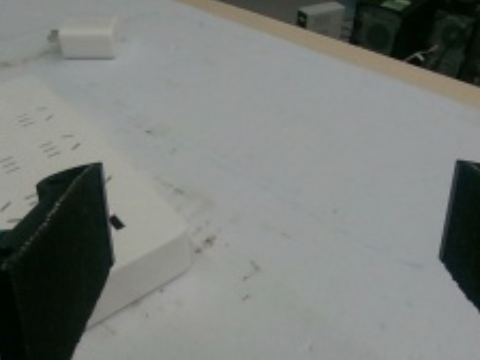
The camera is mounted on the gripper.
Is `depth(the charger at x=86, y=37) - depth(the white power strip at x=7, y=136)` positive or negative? Positive
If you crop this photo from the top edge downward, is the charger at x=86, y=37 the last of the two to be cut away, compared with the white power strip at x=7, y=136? No
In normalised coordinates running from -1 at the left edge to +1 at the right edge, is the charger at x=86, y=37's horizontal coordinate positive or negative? Negative
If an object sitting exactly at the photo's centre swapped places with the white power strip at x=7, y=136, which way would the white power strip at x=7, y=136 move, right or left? Right
